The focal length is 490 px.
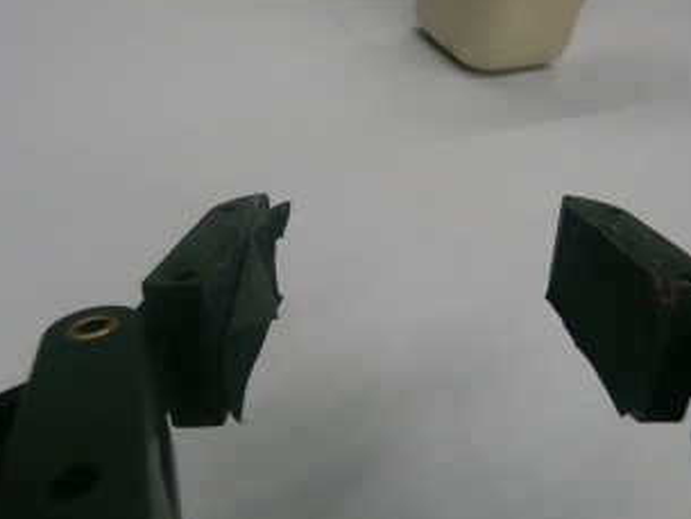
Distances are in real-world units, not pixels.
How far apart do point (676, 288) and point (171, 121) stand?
21.4cm

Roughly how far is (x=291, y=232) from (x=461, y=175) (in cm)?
8.5

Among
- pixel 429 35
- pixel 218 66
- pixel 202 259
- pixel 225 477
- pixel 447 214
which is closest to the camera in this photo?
pixel 202 259

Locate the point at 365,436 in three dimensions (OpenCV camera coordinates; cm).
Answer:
(0.6, 4.9, 13.6)

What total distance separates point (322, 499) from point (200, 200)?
0.394ft

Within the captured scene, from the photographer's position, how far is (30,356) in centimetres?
14.7

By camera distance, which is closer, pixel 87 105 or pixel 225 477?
pixel 225 477

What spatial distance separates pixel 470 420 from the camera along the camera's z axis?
14.2 centimetres

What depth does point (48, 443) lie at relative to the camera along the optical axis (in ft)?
0.188

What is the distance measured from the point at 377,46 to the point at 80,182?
18.9 cm

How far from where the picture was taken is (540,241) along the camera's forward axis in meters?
0.196

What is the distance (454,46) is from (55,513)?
0.293m

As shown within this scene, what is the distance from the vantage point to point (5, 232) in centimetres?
17.7

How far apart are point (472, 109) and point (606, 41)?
171 mm

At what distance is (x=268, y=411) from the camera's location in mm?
140

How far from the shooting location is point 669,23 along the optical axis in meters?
0.390

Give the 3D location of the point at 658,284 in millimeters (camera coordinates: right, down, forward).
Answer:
(49, 4, 72)

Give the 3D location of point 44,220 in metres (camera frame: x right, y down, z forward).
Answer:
(-0.105, -0.013, 0.182)

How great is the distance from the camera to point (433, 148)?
23.4 centimetres

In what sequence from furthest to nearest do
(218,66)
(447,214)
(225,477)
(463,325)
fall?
(218,66), (447,214), (463,325), (225,477)

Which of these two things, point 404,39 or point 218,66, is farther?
point 404,39

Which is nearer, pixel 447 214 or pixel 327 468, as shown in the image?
pixel 327 468

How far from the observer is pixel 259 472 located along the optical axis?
128 millimetres
